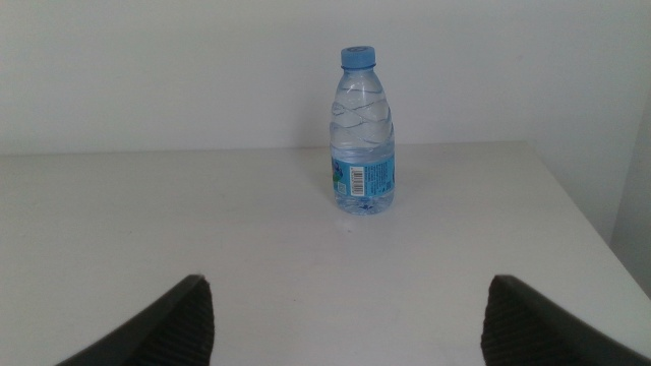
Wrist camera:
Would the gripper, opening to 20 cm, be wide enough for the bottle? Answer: yes
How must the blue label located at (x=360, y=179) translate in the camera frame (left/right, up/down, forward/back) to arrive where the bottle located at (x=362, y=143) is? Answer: right: 0.1 cm, then up: 3.5 cm, then back: 1.3 cm
